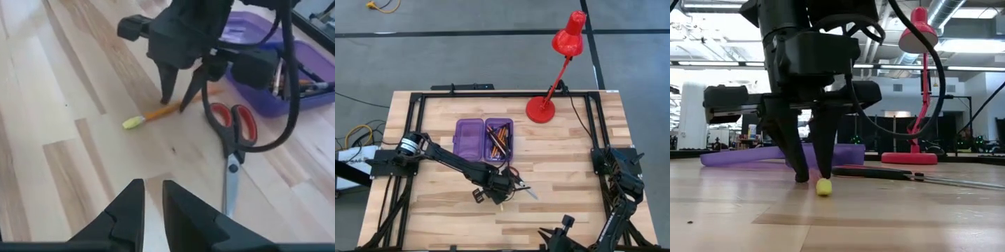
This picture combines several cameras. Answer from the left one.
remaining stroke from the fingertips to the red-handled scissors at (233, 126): 0.239m
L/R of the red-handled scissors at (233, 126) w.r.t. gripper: Right
